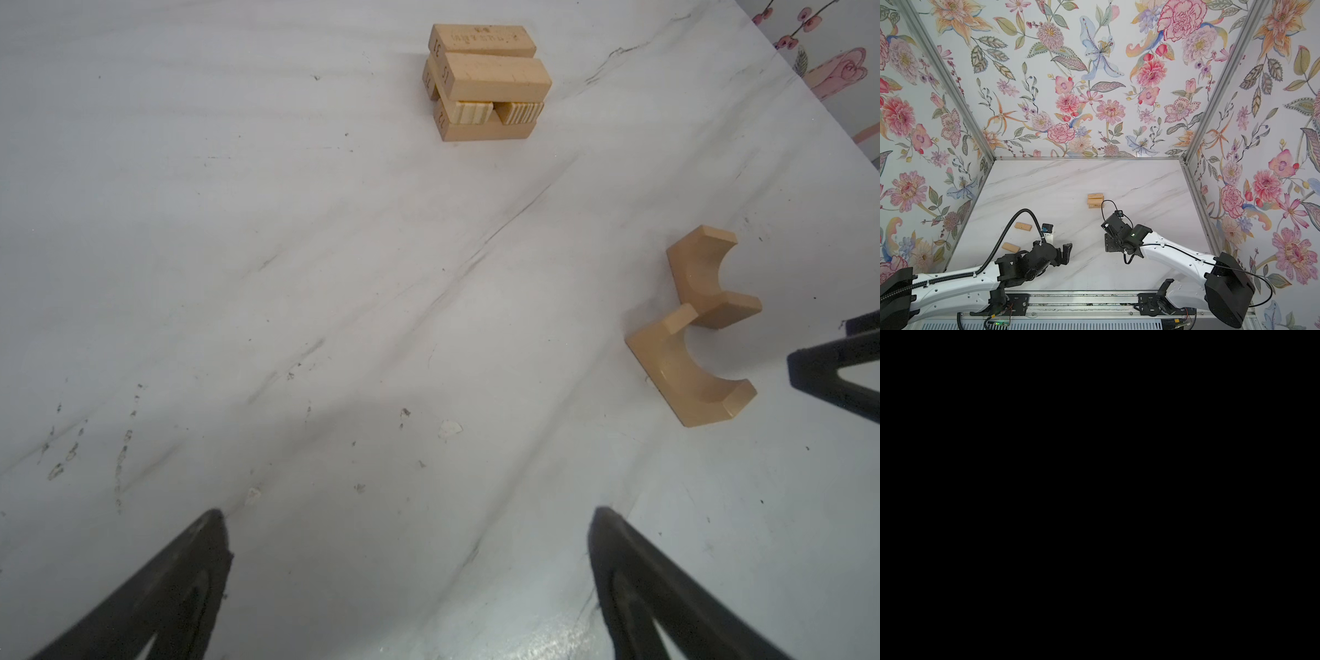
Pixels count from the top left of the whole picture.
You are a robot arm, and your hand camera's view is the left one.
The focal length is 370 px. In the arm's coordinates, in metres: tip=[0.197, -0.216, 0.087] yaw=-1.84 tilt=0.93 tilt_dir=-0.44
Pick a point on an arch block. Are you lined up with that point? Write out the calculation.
Arch block: pixel (708, 273)
Going straight down, the gripper lands at: (364, 525)
Gap right in the picture ≈ 0.238 m
Gap up in the picture ≈ 0.149 m
Picture right, in the arm's axes = (cos(yaw), sin(yaw)) = (cos(-1.84), sin(-1.84)) = (-0.266, -0.964)
Picture up, in the arm's axes = (-sin(yaw), cos(yaw)) = (0.964, -0.266)
Move = gap right × picture right + gap up × picture up = 0.238 × (-0.266, -0.964) + 0.149 × (0.964, -0.266) = (0.080, -0.269) m
Target = tip + move = (0.197, -0.216) + (0.080, -0.269) = (0.277, -0.485) m
Length of the move = √(0.080² + (-0.269)²) = 0.281 m
Lined up (within 0.02 m)? 0.281 ≥ 0.02, so no
